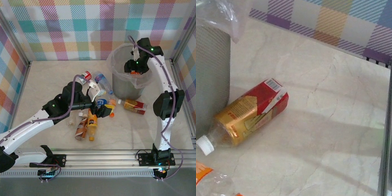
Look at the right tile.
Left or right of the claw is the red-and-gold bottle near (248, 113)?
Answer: Left, I think.
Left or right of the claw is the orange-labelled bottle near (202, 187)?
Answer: Left, I think.
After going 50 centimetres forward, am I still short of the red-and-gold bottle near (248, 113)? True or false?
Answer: False.
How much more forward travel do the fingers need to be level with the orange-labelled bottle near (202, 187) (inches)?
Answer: About 5.2 inches.
